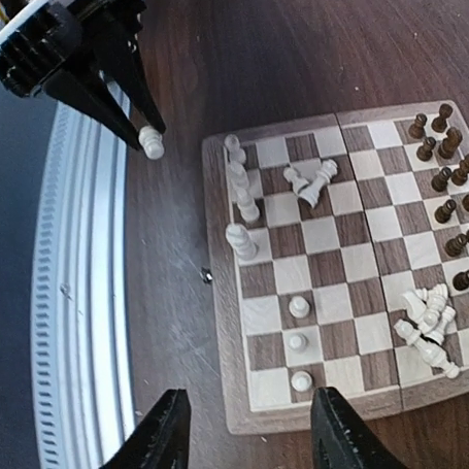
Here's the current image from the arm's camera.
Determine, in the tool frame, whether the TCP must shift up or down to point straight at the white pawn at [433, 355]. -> In the end effector's frame, pointing straight at the white pawn at [433, 355] requires the gripper to move down.
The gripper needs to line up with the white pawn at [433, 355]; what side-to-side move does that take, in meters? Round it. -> In the left-right direction, the white pawn at [433, 355] is displaced from the claw by 0.14 m to the right.
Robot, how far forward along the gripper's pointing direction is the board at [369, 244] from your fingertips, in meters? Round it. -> Looking down the gripper's axis, the fingertips are behind the board at [369, 244] by 0.19 m.
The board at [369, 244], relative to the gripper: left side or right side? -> Compared with the jaws, the board at [369, 244] is off to the right.
